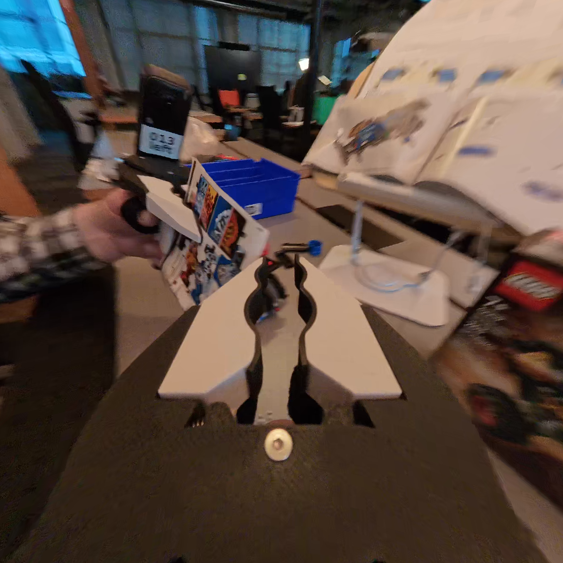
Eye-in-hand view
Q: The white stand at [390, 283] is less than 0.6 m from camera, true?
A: Yes.
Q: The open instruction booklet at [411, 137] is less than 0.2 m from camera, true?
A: No.
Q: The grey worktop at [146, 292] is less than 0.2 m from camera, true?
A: No.
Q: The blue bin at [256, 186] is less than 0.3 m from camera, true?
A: No.
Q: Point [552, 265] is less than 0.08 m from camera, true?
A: No.
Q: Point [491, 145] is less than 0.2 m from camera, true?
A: No.
